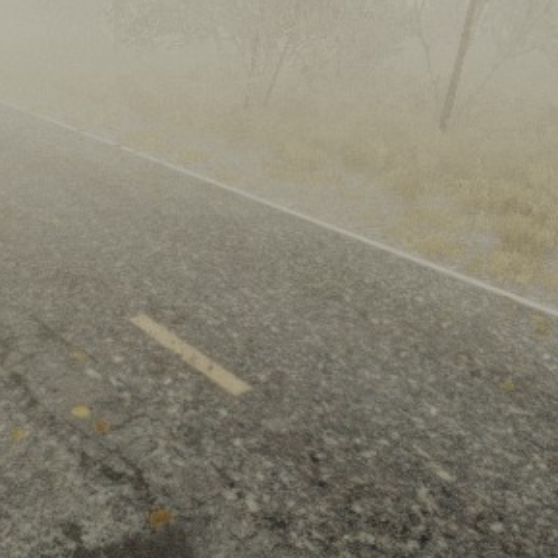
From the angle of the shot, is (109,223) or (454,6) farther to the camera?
(454,6)

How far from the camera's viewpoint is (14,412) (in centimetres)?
426

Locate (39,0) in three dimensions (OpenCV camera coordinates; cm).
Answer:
(-909, -1036, 2339)

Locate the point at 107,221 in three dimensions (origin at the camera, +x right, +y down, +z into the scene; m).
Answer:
(-2.23, -0.72, 7.85)

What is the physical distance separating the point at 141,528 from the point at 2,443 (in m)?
1.26

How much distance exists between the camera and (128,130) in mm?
13757

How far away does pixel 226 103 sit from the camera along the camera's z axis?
17.2m

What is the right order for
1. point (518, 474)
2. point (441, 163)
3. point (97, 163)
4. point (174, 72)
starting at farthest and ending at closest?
point (174, 72) → point (441, 163) → point (97, 163) → point (518, 474)

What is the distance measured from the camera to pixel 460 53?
45.5 feet

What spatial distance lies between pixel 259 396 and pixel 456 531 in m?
1.68

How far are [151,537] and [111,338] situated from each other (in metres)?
2.24

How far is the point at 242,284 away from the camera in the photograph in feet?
21.2

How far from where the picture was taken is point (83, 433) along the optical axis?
13.5ft

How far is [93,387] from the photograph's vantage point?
4602mm

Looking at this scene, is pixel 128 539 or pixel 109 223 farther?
pixel 109 223

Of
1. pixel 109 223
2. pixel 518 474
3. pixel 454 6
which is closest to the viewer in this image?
pixel 518 474

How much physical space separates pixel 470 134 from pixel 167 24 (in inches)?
444

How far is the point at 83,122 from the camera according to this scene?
14205 millimetres

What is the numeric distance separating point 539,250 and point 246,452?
582 cm

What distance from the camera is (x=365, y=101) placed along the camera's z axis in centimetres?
1802

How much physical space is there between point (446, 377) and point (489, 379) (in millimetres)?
356

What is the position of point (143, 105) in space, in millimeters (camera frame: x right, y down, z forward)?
(-3213, -3995, 14549)

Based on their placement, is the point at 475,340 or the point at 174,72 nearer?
the point at 475,340
